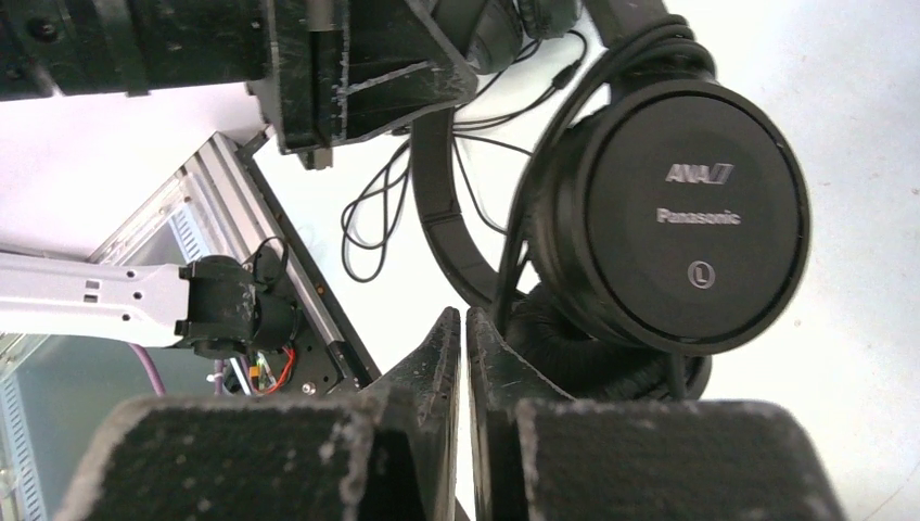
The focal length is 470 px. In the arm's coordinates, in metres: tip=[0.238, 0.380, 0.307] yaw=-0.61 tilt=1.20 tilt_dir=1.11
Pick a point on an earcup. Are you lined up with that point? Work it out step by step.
Earcup: at (689, 216)
Where the gripper would land if lowered vertically: (584, 369)
Error right in the image ≈ 0.067 m
Error up in the image ≈ 0.018 m
Image right, in the arm's axes = (cos(yaw), sin(yaw)) = (cos(-0.61), sin(-0.61)) = (0.820, -0.573)
Image up, in the arm's axes = (-sin(yaw), cos(yaw)) = (0.573, 0.820)
Move = error right × image right + error up × image up = 0.067 × (0.820, -0.573) + 0.018 × (0.573, 0.820) = (0.065, -0.024) m
Target = tip + move = (0.238, 0.380) + (0.065, -0.024) = (0.303, 0.356) m
Length of the move = √(0.065² + (-0.024)²) = 0.069 m
Lined up (within 0.02 m)? 0.069 ≥ 0.02, so no
